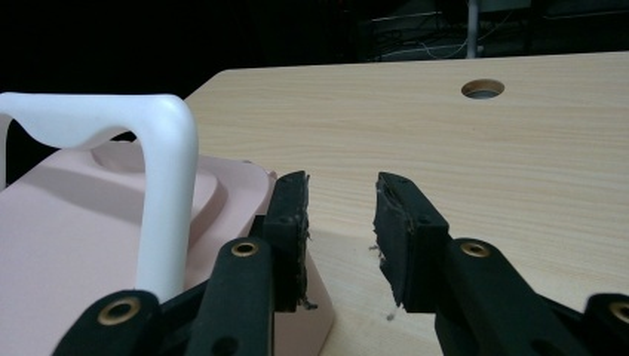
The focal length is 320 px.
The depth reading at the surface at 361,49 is 73.1 in.
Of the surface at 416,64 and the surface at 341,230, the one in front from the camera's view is the surface at 341,230.
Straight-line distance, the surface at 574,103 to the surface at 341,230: 11.4 in.
